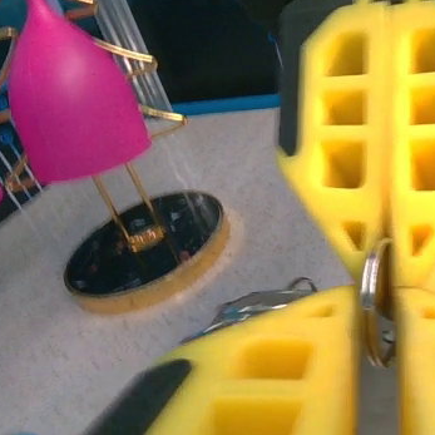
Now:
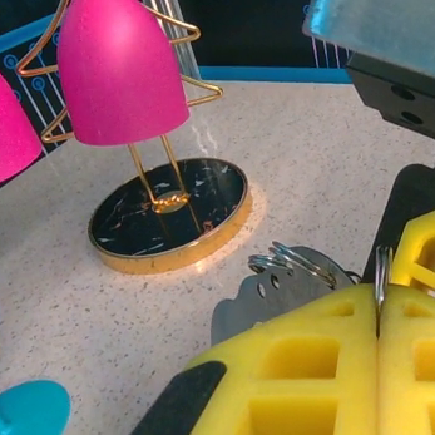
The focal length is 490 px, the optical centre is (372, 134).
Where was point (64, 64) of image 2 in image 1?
[16, 104]
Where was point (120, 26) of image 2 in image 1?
[68, 59]
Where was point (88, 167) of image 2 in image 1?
[63, 215]
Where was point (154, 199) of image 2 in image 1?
[130, 238]
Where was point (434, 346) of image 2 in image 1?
moved
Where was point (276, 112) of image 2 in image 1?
[250, 139]
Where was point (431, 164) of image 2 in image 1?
hidden
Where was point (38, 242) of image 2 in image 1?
[13, 296]
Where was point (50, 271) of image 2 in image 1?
[26, 323]
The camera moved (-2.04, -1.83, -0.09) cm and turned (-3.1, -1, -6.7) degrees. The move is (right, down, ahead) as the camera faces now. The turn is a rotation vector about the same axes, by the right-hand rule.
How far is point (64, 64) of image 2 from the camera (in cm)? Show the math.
In image 1: (16, 104)
Lens distortion: too large to triangulate
Estimated depth ≈ 32.4 cm
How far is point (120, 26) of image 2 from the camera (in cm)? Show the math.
In image 1: (68, 59)
Lens distortion: small
With the camera's turn undone = (68, 59) rotated by (3.1, 1, 6.7) degrees = (89, -2)
Disparity in x = 89 - 120 = -31 px
Pixels from centre = 89 - 372 = -283 px
Depth = (focal length × move right - pixels from centre × move ahead) / disparity = (490 × (-2.04) - (-283) × (-0.09)) / (-31) = (-999.6 - 25.47) / (-31) = -1025.07 / (-31) = 33.1 cm
